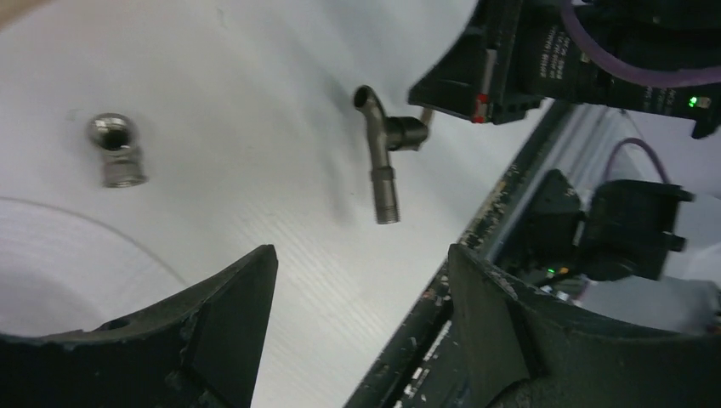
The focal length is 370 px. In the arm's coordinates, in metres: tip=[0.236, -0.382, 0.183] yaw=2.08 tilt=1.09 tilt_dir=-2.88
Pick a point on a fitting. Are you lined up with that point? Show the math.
Fitting: pixel (111, 127)
Spot straight below the gripper: (276, 258)
Gap right in the picture ≈ -0.113 m
Gap up in the picture ≈ 0.079 m
Picture right, in the arm's axes = (cos(yaw), sin(yaw)) = (cos(2.08), sin(2.08)) = (-0.487, 0.873)
Picture up, in the arm's axes = (-sin(yaw), cos(yaw)) = (-0.873, -0.487)
Move = gap right · picture right + gap up · picture up = -0.113 · (-0.487, 0.873) + 0.079 · (-0.873, -0.487) = (-0.014, -0.137) m
Goal = tip + move = (0.236, -0.382) + (-0.014, -0.137) = (0.222, -0.519) m
Length of the move = √((-0.014)² + (-0.137)²) = 0.138 m
Lined up (within 0.02 m)? 0.138 ≥ 0.02, so no
